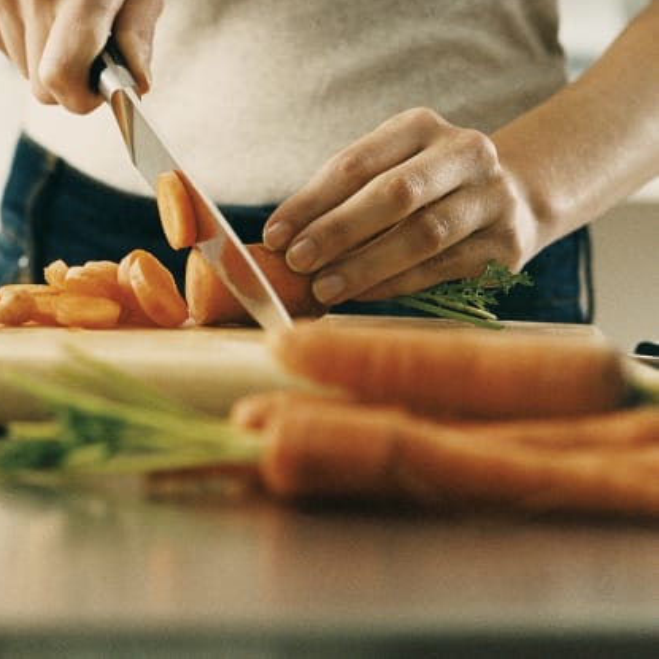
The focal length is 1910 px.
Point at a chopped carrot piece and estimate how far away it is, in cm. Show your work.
Position in the image: (226, 304)
Opposite edges: (184, 289), (310, 288)
Size in the image = √((310 − 184)² + (289 − 288)²) = 126 px
Actual size ≈ 6.6 cm
Depth = focal length × actual size ÷ size in the image = 1910 × 6.6 ÷ 126 = 100.0 cm
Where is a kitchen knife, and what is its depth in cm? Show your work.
Position in the image: (205, 207)
Opposite edges: (97, 57), (278, 327)
Size in the image = √((278 − 97)² + (327 − 57)²) = 325 px
Actual size ≈ 16.5 cm
Depth = focal length × actual size ÷ size in the image = 1910 × 16.5 ÷ 325 = 97.0 cm
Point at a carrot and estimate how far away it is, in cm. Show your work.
Position in the image: (456, 369)
Opposite edges: (272, 350), (624, 385)
Size in the image = √((624 − 272)² + (385 − 350)²) = 354 px
Actual size ≈ 12.9 cm
Depth = focal length × actual size ÷ size in the image = 1910 × 12.9 ÷ 354 = 69.6 cm
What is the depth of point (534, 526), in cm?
67.5
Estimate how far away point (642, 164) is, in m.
1.13
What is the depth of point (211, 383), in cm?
79.9
